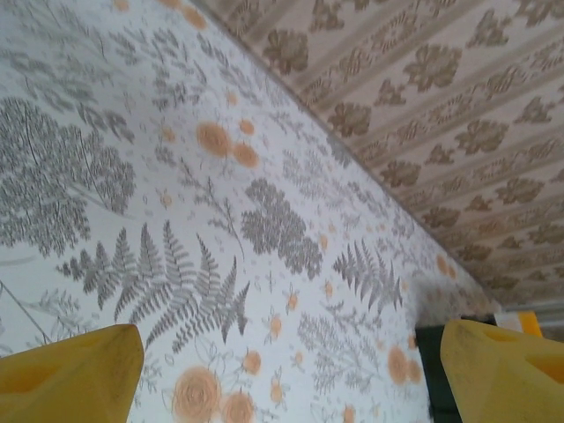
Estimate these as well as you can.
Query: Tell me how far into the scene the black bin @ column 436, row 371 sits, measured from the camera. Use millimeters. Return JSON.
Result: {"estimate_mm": 476}
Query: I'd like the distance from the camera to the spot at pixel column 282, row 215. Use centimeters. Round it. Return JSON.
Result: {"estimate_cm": 39}
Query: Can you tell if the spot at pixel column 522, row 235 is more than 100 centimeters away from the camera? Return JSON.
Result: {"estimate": false}
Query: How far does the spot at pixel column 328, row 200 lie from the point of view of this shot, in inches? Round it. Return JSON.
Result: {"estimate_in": 18}
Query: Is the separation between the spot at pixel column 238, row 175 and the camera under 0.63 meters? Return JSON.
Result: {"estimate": true}
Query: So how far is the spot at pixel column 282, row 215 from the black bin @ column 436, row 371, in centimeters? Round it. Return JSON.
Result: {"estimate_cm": 32}
